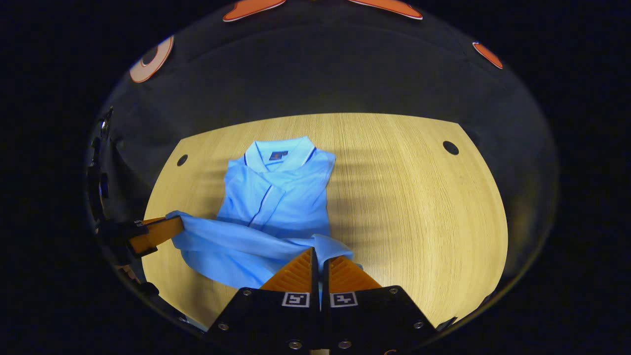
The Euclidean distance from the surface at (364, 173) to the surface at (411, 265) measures 21.1 cm.
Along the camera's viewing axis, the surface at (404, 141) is 34.2 cm out.
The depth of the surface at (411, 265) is 18.1 cm.
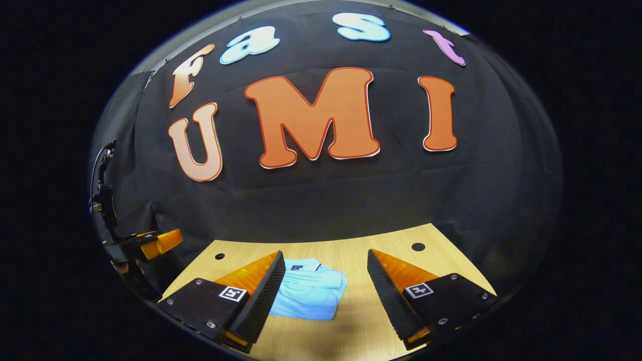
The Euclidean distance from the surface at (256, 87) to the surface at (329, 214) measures 52.8 cm.
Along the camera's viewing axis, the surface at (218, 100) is 33.7 cm out.
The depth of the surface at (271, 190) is 51.6 cm.
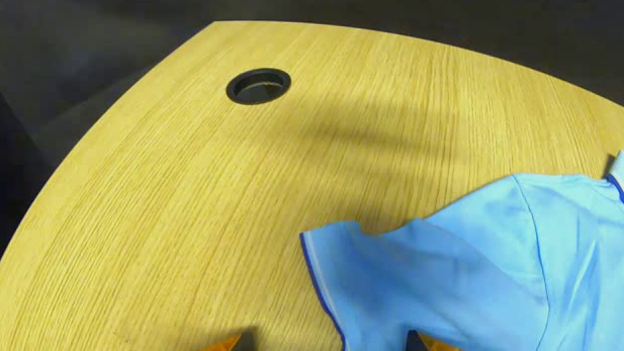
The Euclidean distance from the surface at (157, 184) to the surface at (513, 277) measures 23.3 cm.
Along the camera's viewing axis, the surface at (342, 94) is 25.2 cm out.
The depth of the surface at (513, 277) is 14.6 cm.
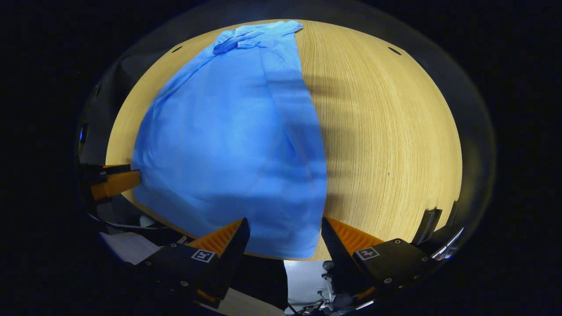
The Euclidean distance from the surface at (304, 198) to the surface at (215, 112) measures 15.9 cm.
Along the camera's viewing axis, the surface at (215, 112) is 15.6 cm out.
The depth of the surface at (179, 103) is 15.9 cm.
